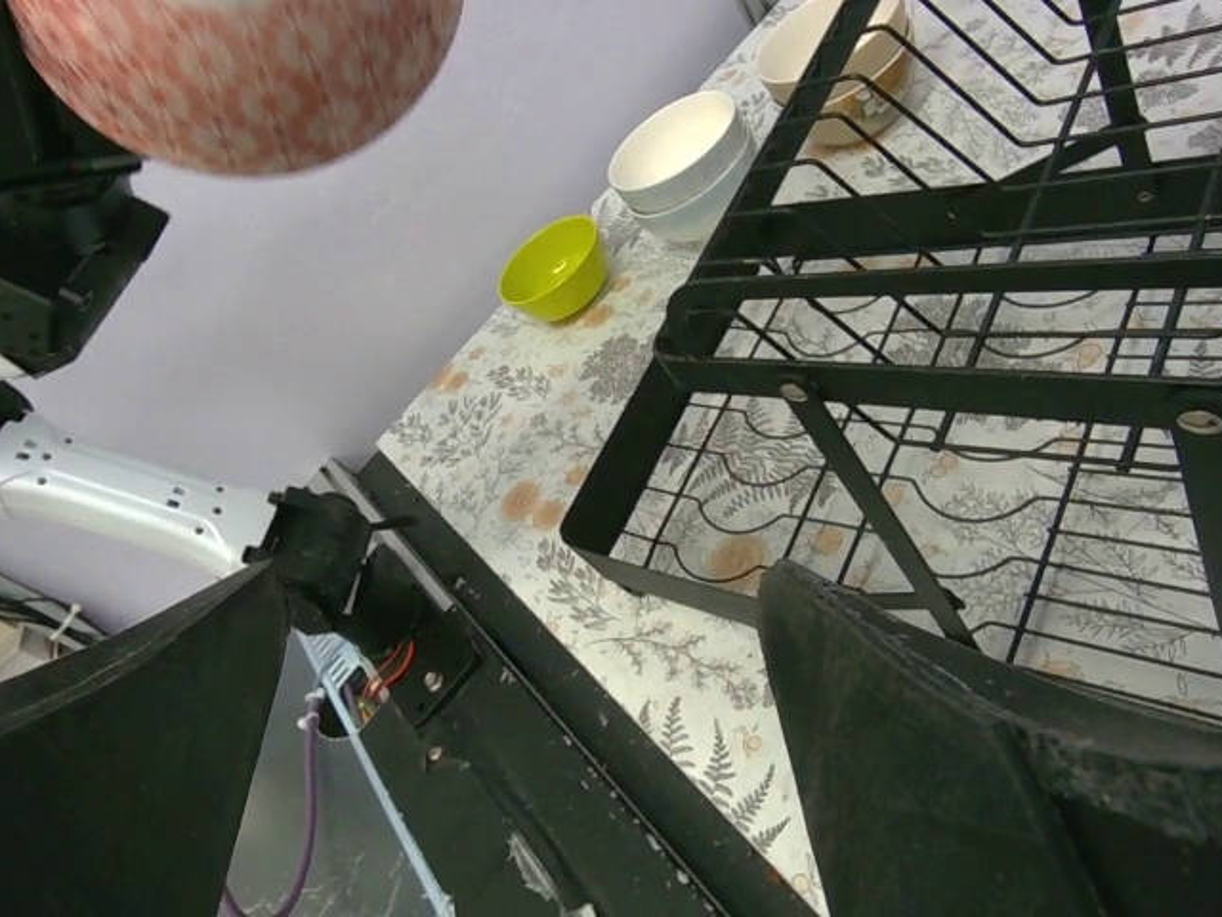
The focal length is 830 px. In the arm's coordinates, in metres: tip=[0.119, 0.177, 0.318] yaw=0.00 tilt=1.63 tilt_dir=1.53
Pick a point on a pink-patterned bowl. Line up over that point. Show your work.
Pink-patterned bowl: pixel (239, 86)
Spot straight below the gripper: below the image
Offset right in the image ≈ -0.021 m
Offset up in the image ≈ 0.094 m
Image right, in the arm's axes = (cos(yaw), sin(yaw)) = (cos(0.00), sin(0.00)) = (1.000, 0.000)
Image up, in the arm's axes = (-sin(yaw), cos(yaw)) = (0.000, 1.000)
Move = offset right × image right + offset up × image up = -0.021 × (1.000, 0.000) + 0.094 × (0.000, 1.000) = (-0.021, 0.094) m
Target = tip + move = (0.119, 0.177) + (-0.021, 0.094) = (0.098, 0.271) m
Distance to move = √((-0.021)² + 0.094²) = 0.096 m
Lined up already (within 0.02 m)? 0.096 ≥ 0.02, so no
